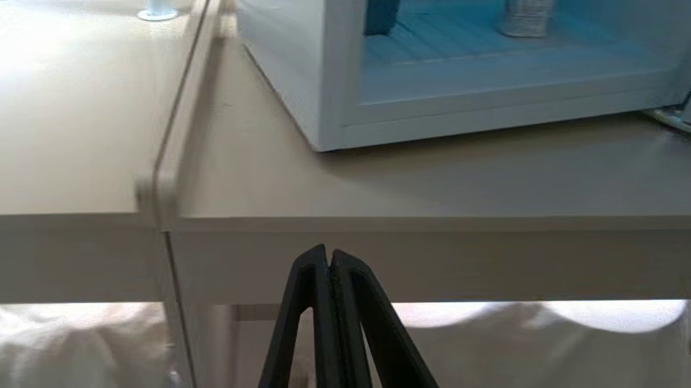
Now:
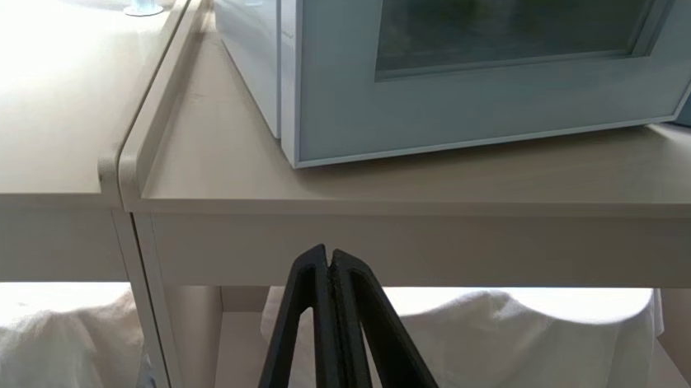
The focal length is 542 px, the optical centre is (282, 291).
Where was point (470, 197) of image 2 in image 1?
[522, 211]
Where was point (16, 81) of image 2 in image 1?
[34, 92]
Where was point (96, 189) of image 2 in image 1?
[132, 208]
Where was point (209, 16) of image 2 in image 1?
[228, 19]
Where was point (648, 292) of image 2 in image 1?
[682, 301]
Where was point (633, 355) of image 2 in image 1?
[667, 362]
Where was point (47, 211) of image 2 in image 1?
[79, 231]
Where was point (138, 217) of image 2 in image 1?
[174, 236]
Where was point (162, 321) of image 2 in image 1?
[194, 341]
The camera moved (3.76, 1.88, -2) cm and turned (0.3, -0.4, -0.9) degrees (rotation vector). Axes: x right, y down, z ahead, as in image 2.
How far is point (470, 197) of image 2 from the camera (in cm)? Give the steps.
Match in image 1: (522, 211)
Lens distortion: small
Corrected for the turn = (522, 211) rotated by (-0.3, 0.4, 0.9) degrees = (528, 217)
Disparity in x = 528 - 470 = 58 px
Pixels from centre = 528 - 282 = 246 px
Depth = (focal length * move right - pixels from centre * move ahead) / disparity = (542 * 3.76 - 246 * (-2)) / 58 = (2037.92 - (-492)) / 58 = 2529.92 / 58 = 43.6 cm
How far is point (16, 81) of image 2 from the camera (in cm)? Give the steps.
Match in image 1: (34, 92)
Lens distortion: small
Corrected for the turn = (34, 92) rotated by (-0.3, 0.4, 0.9) degrees = (42, 92)
Disparity in x = 42 - 16 = 26 px
Pixels from centre = 42 - 282 = -240 px
Depth = (focal length * move right - pixels from centre * move ahead) / disparity = (542 * 3.76 - (-240) * (-2)) / 26 = (2037.92 - 480) / 26 = 1557.92 / 26 = 59.9 cm
